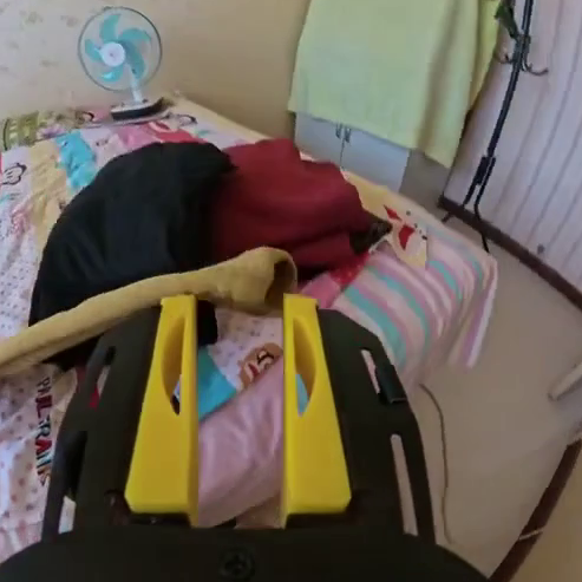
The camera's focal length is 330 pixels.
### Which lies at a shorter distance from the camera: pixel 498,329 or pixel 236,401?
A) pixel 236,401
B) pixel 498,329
A

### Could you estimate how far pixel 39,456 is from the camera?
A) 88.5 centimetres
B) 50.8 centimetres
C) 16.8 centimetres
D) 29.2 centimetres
D

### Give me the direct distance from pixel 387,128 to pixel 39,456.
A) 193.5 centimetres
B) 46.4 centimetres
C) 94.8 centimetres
A

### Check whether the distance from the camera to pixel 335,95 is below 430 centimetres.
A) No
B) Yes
B

